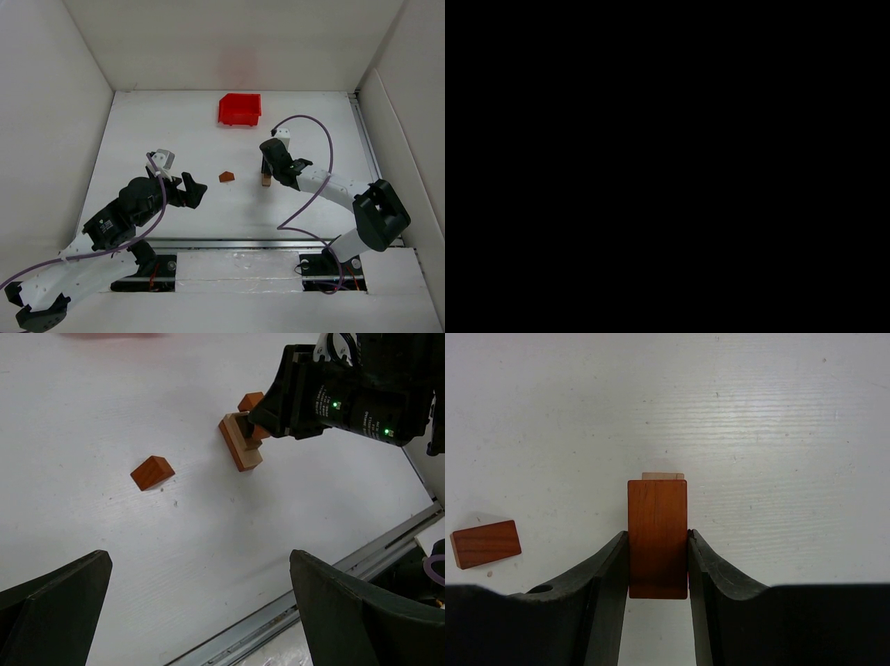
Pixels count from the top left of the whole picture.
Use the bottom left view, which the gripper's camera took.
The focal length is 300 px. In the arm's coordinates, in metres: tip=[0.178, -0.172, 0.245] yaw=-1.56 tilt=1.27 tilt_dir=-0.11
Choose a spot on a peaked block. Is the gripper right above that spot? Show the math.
Peaked block: pixel (151, 472)
Where the gripper would land: (133, 601)
Gap right in the picture ≈ 0.007 m
Gap up in the picture ≈ 0.166 m
Picture right, in the arm's axes = (cos(yaw), sin(yaw)) = (cos(-1.56), sin(-1.56)) = (0.011, -1.000)
Picture up, in the arm's axes = (-sin(yaw), cos(yaw)) = (1.000, 0.011)
Move = gap right × picture right + gap up × picture up = 0.007 × (0.011, -1.000) + 0.166 × (1.000, 0.011) = (0.166, -0.005) m
Goal = tip + move = (0.178, -0.172) + (0.166, -0.005) = (0.344, -0.177) m
Length of the move = √(0.166² + (-0.005)²) = 0.166 m
Lined up (within 0.02 m)? 0.166 ≥ 0.02, so no
